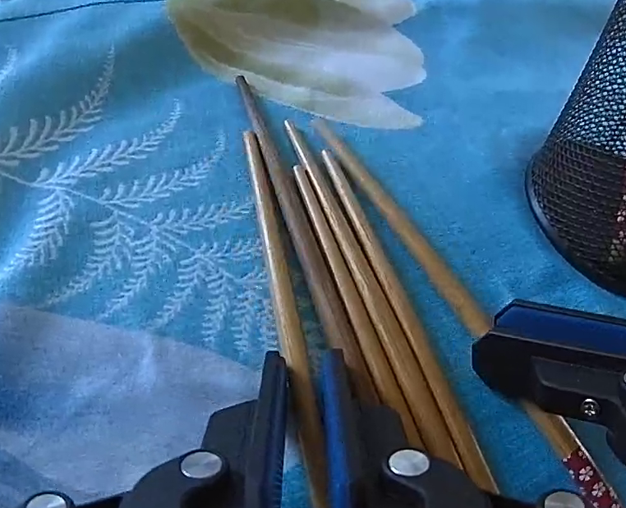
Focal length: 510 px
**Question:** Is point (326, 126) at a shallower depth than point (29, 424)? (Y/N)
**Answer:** N

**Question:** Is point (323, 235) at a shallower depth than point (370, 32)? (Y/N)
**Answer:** Y

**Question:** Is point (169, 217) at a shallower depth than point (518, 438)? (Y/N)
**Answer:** N

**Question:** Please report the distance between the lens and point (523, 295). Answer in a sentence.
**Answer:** Point (523, 295) lies at roughly 15.8cm from the camera.

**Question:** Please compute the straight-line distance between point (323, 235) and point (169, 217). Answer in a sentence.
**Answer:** The estimated distance from point (169, 217) to point (323, 235) is 4.9cm.

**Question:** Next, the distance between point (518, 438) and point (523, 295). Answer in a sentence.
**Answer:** The actual distance between point (518, 438) and point (523, 295) is close to 5.0cm.

